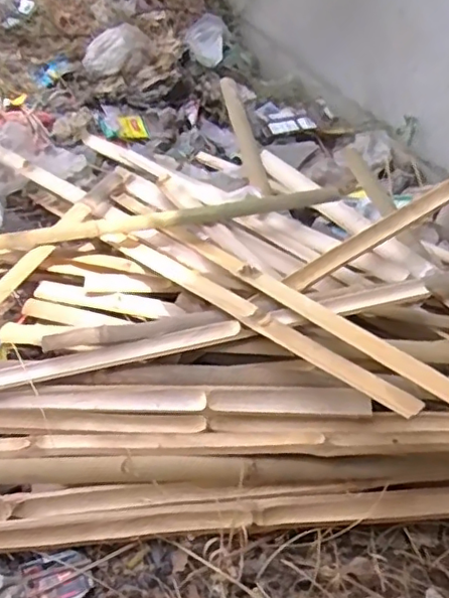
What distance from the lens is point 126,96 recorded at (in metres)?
1.510

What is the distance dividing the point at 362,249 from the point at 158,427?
0.447 meters

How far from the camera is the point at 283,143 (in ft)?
4.995

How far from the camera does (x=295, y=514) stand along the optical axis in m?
0.797

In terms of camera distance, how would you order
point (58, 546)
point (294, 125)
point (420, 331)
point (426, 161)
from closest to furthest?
point (58, 546) → point (420, 331) → point (426, 161) → point (294, 125)

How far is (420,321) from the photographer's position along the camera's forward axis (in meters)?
0.960

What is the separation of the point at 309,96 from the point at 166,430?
110.8 cm

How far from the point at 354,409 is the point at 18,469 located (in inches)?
19.16

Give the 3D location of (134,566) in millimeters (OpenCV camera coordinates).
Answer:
(-122, 366, 754)

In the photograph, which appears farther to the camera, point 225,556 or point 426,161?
point 426,161

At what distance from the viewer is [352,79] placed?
1.546 meters

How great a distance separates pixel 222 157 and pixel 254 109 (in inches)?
8.82

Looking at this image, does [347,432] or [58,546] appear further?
[347,432]

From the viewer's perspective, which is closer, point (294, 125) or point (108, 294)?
point (108, 294)

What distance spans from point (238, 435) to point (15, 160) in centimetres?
77.0

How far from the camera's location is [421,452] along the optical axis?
2.647ft

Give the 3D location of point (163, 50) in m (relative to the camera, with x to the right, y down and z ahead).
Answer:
(-0.161, -0.616, 1.574)

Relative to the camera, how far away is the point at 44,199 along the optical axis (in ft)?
3.985

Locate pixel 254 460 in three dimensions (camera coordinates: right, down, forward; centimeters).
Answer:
(4.2, 22.8, 81.0)

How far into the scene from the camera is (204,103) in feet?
5.218

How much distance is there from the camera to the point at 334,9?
5.364 feet

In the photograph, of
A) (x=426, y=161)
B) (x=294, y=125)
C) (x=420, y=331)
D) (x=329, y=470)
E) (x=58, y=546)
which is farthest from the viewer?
(x=294, y=125)

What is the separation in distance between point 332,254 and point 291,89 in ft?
2.706
